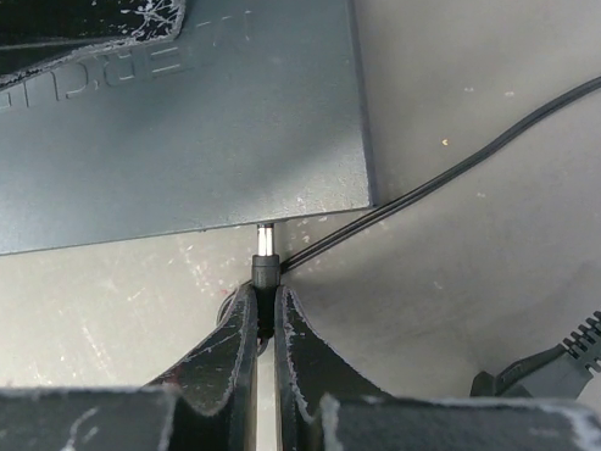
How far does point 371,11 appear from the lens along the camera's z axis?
0.139 metres

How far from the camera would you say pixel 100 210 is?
5.36 inches

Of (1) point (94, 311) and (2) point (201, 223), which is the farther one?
(1) point (94, 311)

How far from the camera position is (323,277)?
14.8cm

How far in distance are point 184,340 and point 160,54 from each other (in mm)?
91

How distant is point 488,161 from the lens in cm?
13.4

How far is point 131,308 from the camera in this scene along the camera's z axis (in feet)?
0.539

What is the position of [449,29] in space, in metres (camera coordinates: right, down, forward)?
(0.041, -0.054, 0.135)

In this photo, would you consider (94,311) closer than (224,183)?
No

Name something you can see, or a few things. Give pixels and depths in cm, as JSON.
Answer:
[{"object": "small black barrel plug", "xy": [266, 257], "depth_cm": 14.0}, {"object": "box", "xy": [135, 133], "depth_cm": 12.9}]

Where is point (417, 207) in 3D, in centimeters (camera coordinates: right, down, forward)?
(3.4, -0.5, 14.0)

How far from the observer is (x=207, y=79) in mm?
123

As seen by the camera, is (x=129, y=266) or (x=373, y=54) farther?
(x=129, y=266)

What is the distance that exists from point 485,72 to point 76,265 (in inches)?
5.80

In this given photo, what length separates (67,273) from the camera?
0.169 metres

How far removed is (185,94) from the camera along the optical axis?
12.5cm

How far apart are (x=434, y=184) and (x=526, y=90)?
1.35 inches

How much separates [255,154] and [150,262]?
64 millimetres
